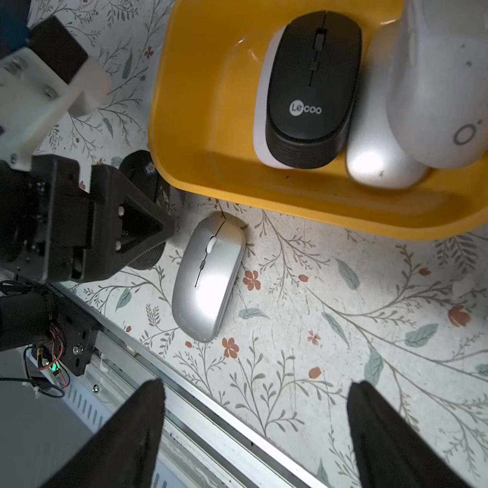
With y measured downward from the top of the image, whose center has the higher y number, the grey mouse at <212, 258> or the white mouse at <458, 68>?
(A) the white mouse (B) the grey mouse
(B)
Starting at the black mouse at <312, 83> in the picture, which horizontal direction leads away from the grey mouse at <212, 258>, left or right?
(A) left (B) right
(B)
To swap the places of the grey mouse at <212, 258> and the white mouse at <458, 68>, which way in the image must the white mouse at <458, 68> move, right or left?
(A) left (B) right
(A)
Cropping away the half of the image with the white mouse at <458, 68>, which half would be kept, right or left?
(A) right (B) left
(B)
